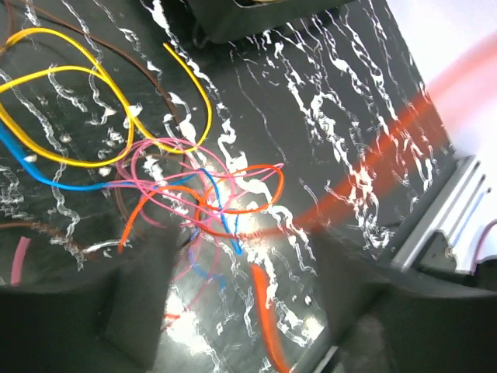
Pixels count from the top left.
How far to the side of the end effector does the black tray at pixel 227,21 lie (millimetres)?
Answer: 18mm left
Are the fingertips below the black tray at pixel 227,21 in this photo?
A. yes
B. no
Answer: A. yes
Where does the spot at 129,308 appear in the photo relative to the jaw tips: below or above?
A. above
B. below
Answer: B. below
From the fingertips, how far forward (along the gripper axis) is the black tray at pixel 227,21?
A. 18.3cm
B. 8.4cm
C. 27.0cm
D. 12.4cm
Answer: A. 18.3cm
